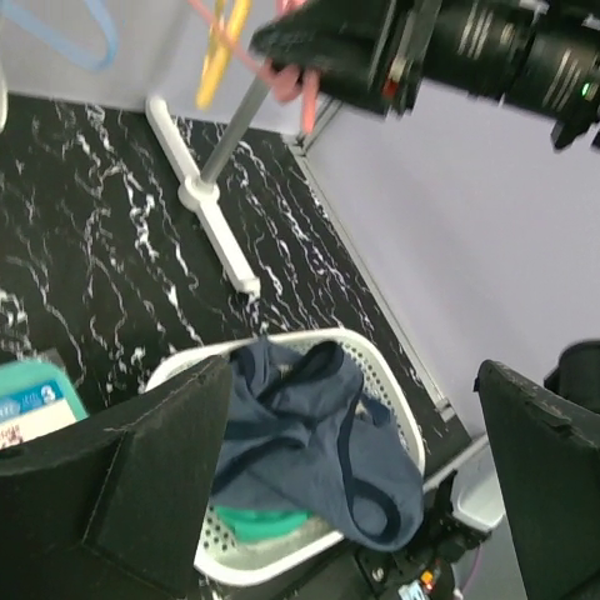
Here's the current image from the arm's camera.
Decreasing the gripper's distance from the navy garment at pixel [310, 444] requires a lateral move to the left.
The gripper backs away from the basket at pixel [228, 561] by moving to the right.
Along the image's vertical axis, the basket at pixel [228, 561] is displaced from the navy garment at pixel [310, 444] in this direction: down.
